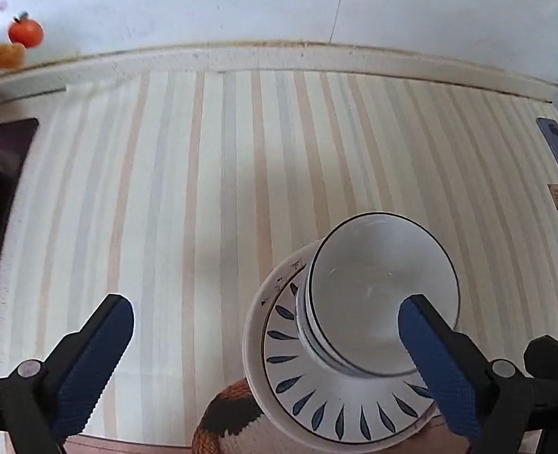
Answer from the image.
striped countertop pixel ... x=179, y=183
